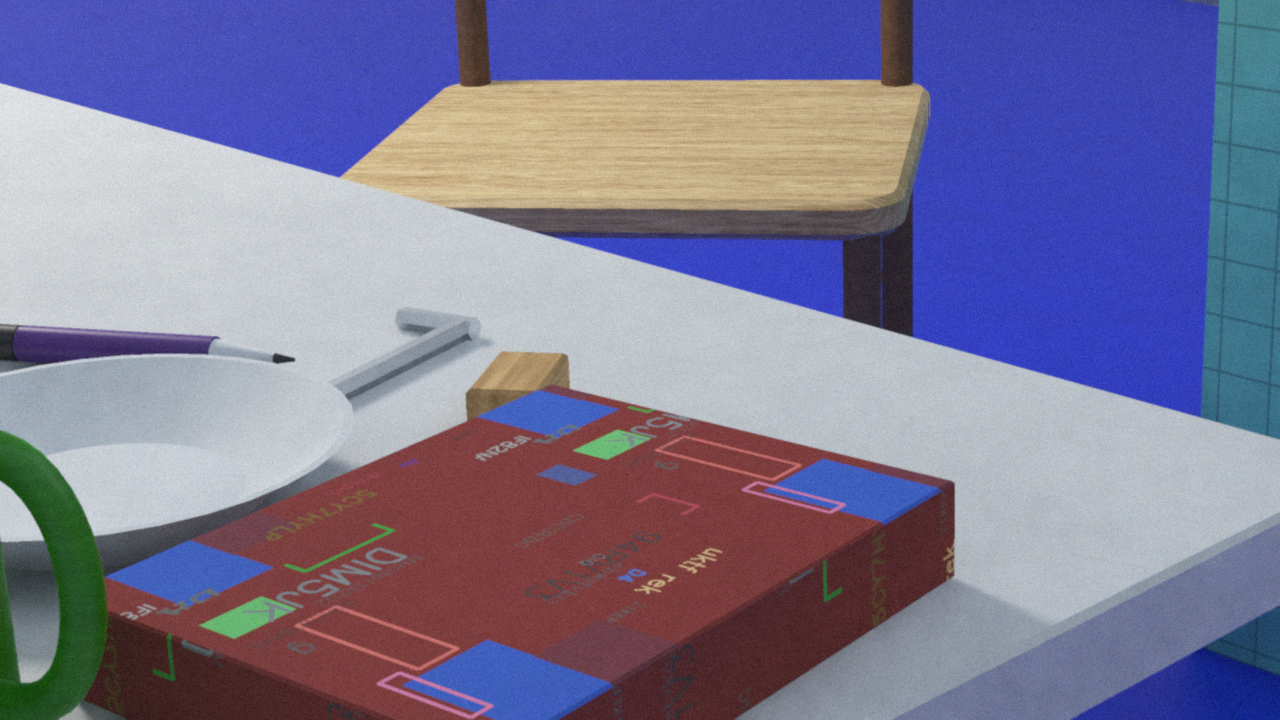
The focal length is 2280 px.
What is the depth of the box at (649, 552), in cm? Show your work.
Real size ≈ 20.5 cm
Opposite edges: (162, 552), (954, 552)
Size in the image = 954 - 162 = 792 px
Distance = focal length × real size / size in the image = 2280 × 20.5 / 792 = 59.0 cm
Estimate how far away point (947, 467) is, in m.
0.68
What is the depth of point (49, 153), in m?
1.12
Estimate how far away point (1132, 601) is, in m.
0.60
